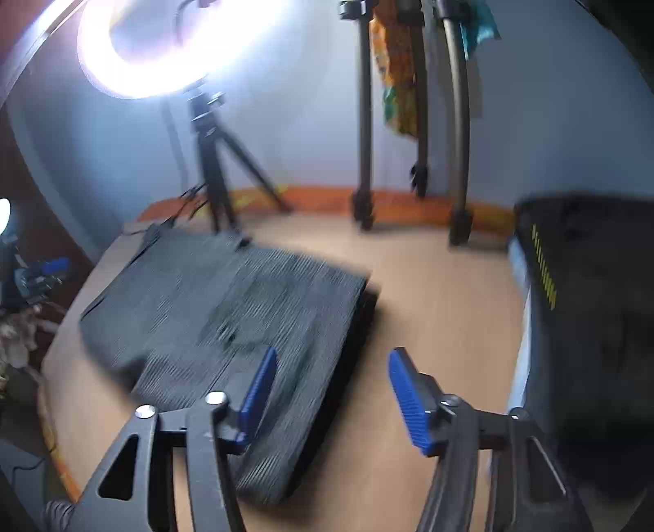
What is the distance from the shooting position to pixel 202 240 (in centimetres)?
31.2

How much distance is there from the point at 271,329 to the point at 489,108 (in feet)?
1.101

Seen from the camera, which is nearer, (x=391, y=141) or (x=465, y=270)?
(x=465, y=270)

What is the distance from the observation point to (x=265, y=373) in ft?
0.296

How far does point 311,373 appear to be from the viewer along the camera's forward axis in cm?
17.3

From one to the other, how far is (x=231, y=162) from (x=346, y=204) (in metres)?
0.231

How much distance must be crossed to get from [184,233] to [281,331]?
266 millimetres

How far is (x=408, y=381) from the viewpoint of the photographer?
82mm

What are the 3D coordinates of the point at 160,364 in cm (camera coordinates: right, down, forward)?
(-16.2, 7.8, 19.5)

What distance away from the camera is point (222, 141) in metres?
0.234

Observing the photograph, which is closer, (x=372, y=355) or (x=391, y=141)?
(x=372, y=355)

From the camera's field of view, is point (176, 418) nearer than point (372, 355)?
Yes

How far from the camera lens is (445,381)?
0.168 meters

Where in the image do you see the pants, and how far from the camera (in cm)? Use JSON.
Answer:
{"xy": [229, 311], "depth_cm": 22.4}

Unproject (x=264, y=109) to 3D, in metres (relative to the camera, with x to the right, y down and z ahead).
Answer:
(-0.091, -0.246, 0.286)

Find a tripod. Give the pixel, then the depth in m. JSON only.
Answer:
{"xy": [217, 176], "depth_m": 0.248}

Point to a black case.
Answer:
[593,327]

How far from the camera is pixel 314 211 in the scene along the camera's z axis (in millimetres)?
328

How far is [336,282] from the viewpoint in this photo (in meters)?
0.210

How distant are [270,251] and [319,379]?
0.143 m
